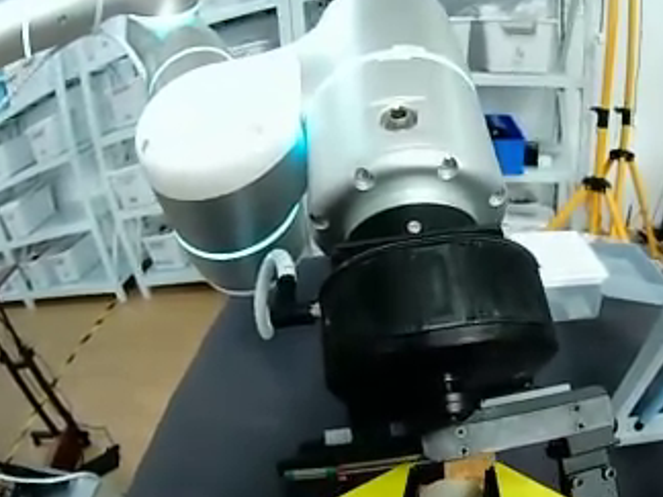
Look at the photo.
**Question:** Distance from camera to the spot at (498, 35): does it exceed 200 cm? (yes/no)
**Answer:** no

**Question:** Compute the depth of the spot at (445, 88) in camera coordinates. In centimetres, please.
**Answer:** Roughly 19.4 cm from the viewpoint.

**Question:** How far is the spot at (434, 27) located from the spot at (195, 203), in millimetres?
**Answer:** I'd say 168 mm.

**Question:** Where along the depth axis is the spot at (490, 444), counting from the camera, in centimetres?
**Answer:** The spot at (490, 444) sits about 13.1 cm away.

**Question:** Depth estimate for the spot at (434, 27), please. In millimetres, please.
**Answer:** 227 mm from the camera.

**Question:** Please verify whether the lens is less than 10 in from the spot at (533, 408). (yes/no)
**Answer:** yes

